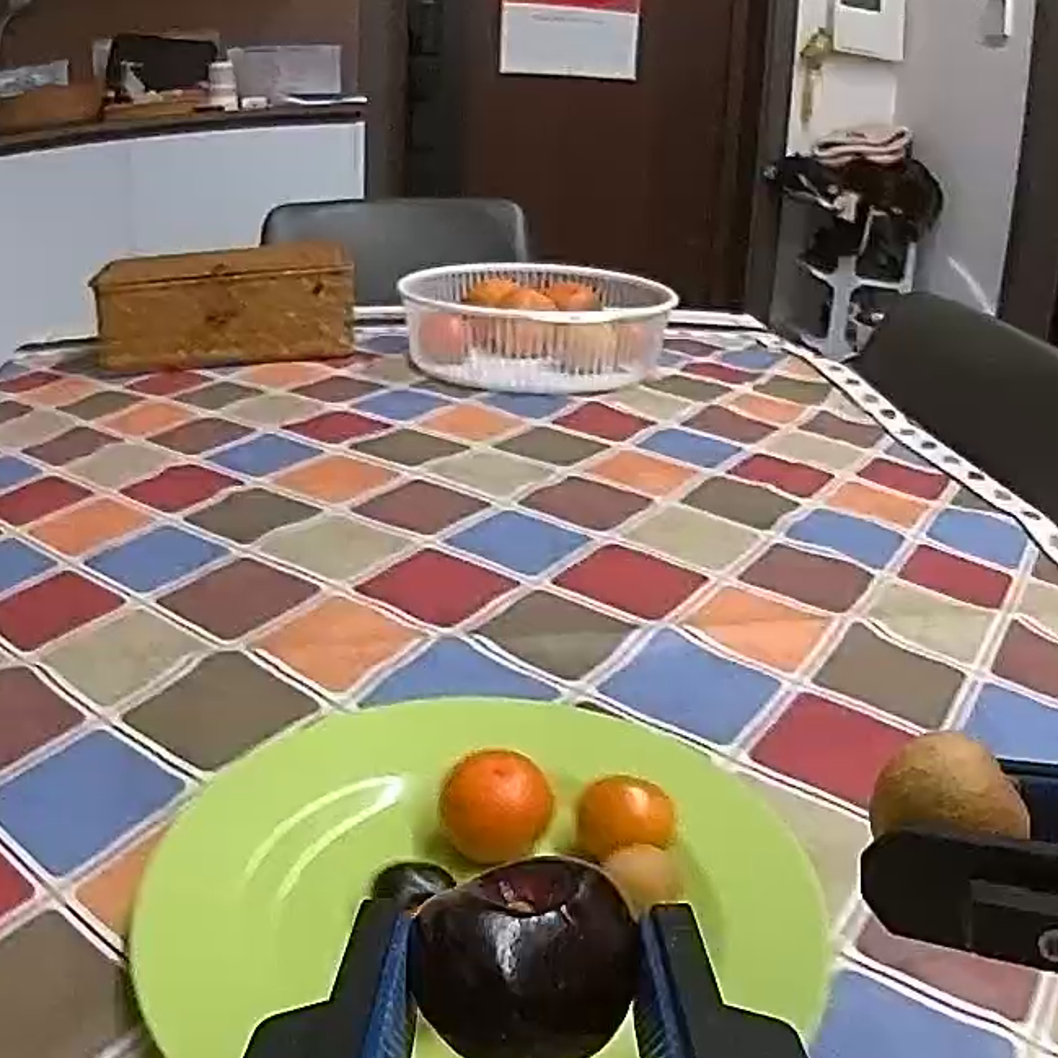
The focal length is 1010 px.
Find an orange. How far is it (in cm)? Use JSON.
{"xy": [494, 802], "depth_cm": 33.0}
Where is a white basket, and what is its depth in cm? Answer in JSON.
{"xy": [475, 346], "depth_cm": 82.2}
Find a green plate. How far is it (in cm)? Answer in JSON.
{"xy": [268, 861], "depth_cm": 33.0}
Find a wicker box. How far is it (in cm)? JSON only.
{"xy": [250, 302], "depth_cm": 88.3}
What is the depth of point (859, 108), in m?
2.037
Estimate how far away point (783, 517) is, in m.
0.631
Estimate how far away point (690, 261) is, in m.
2.388
